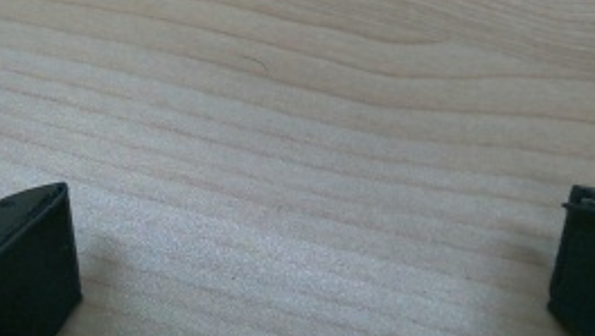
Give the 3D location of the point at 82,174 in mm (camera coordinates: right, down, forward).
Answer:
(-47, 1, 103)

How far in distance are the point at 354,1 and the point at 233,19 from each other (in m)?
0.031

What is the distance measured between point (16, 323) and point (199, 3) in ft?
0.286

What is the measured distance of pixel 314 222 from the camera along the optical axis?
0.101 m

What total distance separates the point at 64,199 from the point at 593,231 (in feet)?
0.268

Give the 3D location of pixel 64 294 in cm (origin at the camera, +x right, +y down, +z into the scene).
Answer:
(-3.7, 2.0, 7.6)

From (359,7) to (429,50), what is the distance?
21 mm

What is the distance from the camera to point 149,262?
0.317 feet

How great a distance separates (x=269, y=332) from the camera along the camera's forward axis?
9.2 centimetres

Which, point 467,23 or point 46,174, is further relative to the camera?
point 467,23

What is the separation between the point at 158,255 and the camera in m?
0.097

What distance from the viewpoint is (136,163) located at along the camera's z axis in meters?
0.105

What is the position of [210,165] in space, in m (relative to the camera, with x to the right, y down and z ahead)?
(-0.019, 0.000, 0.105)

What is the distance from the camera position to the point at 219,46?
118 mm

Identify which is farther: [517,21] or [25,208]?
[517,21]

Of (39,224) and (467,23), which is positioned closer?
(39,224)

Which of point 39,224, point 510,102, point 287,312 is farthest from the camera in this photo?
point 510,102

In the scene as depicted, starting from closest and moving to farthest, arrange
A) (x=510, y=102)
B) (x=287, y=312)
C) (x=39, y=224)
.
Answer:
(x=39, y=224) < (x=287, y=312) < (x=510, y=102)

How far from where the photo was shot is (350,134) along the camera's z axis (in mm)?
110

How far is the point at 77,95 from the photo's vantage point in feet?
0.364

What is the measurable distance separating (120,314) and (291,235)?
0.120 feet

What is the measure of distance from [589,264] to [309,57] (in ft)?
0.234

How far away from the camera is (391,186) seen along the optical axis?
0.346ft
